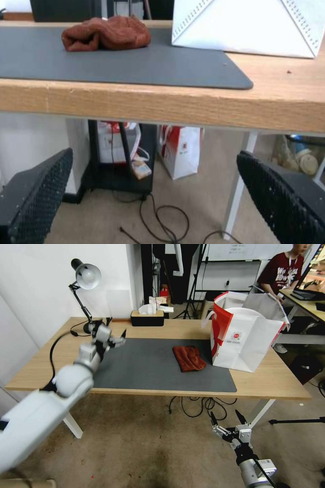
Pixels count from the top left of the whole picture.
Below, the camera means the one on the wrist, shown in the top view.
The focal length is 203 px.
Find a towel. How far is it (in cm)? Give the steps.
Position in the image: (107, 33)
Opposite edges: (61, 35), (149, 31)
Span in pixels = sqrt((149 - 61)^2 + (35 - 31)^2) = 88 px
Physical span ≈ 13.5 cm
Distance = focal length * physical span / span in pixels = 203 * 13.5 / 88 = 31.1 cm
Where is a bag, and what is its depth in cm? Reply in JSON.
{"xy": [253, 24], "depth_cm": 28.6}
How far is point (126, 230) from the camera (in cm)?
105.6
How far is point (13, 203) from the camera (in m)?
0.076
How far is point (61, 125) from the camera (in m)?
1.039
